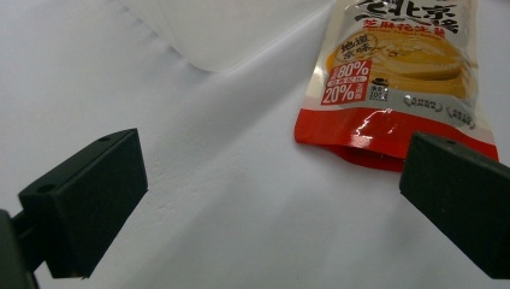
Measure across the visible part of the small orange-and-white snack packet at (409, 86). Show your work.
Physical size ≈ 9.0 cm
Edge pixels: (308, 86), (476, 86)
Apparent size = 476 − 308 = 168 px
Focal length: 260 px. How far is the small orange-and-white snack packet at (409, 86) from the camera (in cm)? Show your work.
Depth = focal length × physical size ÷ apparent size = 260 × 9.0 ÷ 168 = 13.9 cm
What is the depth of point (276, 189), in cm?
13.1
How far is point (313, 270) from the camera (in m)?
0.11
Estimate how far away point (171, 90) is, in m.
0.17
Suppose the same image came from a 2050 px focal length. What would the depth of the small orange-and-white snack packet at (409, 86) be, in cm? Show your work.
Depth = focal length × physical size ÷ apparent size = 2050 × 9.0 ÷ 168 = 109.8 cm
